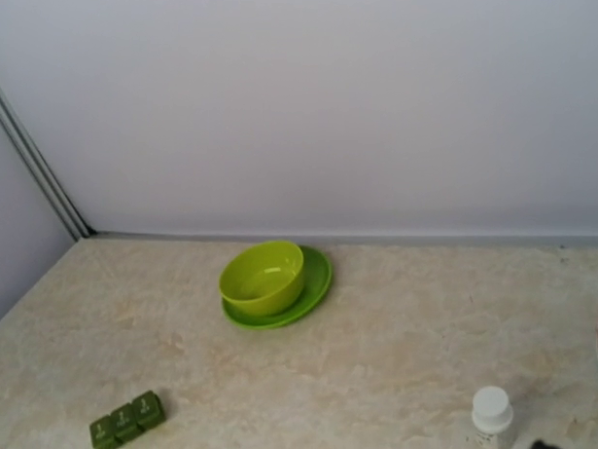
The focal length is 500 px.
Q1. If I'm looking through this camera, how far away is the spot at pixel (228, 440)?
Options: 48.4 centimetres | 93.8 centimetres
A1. 48.4 centimetres

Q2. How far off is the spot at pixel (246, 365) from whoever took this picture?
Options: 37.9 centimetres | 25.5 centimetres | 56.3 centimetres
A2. 56.3 centimetres

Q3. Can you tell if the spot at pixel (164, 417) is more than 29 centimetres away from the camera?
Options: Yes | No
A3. Yes

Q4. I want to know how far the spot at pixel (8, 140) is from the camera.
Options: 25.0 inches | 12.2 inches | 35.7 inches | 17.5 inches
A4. 35.7 inches

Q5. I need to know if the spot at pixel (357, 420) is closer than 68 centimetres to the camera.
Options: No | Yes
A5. Yes

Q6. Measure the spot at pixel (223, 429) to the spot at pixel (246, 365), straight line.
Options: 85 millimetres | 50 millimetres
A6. 85 millimetres

